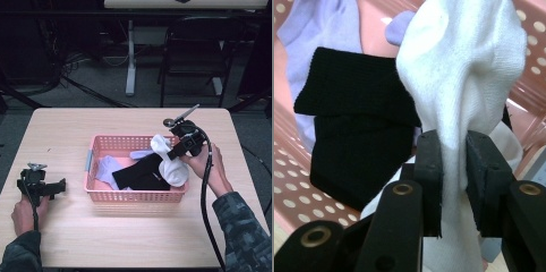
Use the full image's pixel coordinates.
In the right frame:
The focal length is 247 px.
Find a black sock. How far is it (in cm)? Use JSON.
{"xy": [355, 136], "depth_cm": 20.8}
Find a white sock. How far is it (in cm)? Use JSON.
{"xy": [464, 62], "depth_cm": 9.1}
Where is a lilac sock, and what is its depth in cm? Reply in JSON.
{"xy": [323, 26], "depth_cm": 25.6}
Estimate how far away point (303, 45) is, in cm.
25.6
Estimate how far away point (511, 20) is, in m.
0.096
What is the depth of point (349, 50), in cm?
25.0
